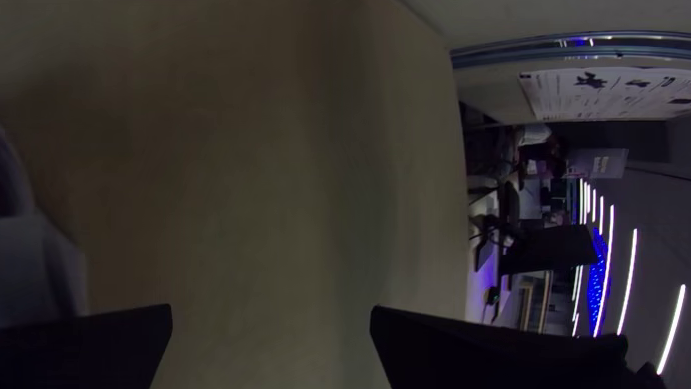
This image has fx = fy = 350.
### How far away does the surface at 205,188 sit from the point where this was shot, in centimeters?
17.6

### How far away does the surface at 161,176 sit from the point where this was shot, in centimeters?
15.5

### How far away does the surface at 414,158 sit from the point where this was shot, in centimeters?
39.7

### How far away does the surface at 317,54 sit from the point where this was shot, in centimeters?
26.1

